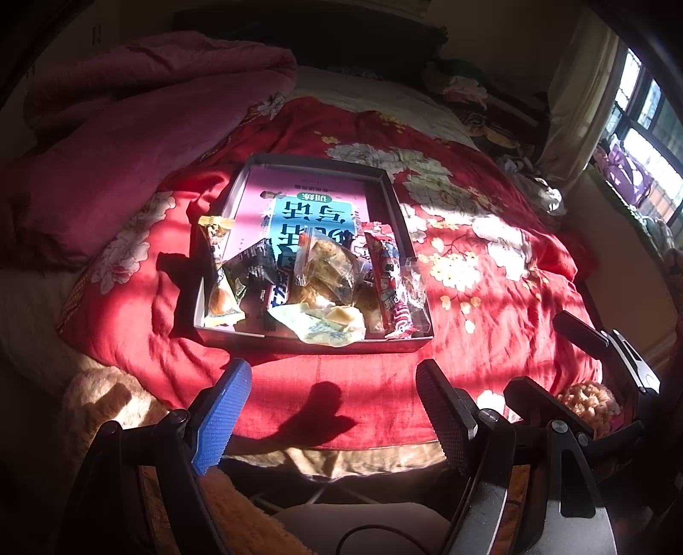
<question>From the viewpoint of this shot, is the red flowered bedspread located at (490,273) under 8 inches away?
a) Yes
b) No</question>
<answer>b) No</answer>
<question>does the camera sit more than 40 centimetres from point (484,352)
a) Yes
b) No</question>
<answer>b) No</answer>
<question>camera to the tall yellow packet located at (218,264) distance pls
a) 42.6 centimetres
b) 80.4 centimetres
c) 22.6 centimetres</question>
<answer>c) 22.6 centimetres</answer>
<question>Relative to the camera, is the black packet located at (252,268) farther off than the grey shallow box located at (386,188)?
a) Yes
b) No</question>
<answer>b) No</answer>
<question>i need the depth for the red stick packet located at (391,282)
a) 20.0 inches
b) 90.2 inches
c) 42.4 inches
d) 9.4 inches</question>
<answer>d) 9.4 inches</answer>
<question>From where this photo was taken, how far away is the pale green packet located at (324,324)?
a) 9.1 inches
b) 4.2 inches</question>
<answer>a) 9.1 inches</answer>
